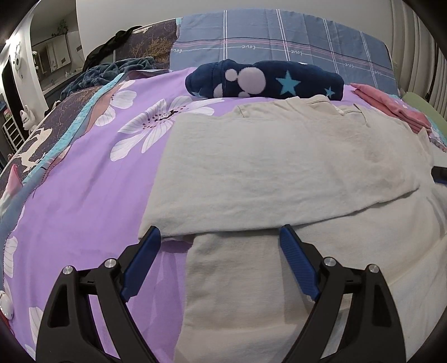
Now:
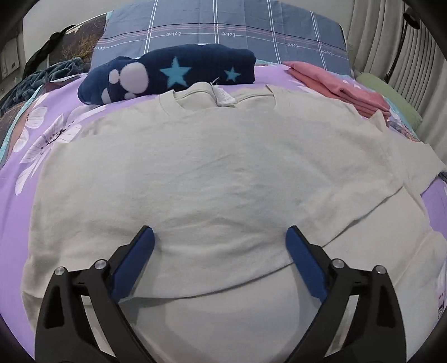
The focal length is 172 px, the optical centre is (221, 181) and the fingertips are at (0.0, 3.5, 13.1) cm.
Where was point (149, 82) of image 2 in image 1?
[265, 86]
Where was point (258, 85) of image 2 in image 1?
[348, 103]
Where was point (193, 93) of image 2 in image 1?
[319, 101]
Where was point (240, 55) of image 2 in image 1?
[334, 77]
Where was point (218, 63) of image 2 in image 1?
[320, 82]
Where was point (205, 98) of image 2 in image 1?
[331, 107]
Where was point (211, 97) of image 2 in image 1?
[333, 107]
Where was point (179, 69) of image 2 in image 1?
[291, 81]
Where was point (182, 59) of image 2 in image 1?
[293, 73]
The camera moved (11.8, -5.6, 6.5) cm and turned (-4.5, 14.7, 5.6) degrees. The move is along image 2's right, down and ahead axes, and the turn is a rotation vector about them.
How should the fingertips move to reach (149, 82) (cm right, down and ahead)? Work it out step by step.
In image 1: (265, 86)
Lens distortion: too large to triangulate
Depth ≈ 24.5 cm
Right of the camera ≈ -12.6 cm
Down from the camera ≈ -17.3 cm
From the fingertips = (right, down, depth) - fingertips = (-12.6, -17.3, 24.5) - (0.0, 3.5, 13.1) = (-12.6, -20.8, 11.4) cm
Between the fingers? no
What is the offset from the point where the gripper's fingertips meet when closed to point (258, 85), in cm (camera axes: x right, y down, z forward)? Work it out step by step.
In image 1: (348, 103)
Lens distortion: too large to triangulate
Depth ≈ 24.3 cm
Right of the camera ≈ 5.9 cm
Down from the camera ≈ -15.6 cm
From the fingertips = (right, down, depth) - fingertips = (5.9, -15.6, 24.3) - (0.0, 3.5, 13.1) = (5.9, -19.1, 11.2) cm
Between the fingers? no
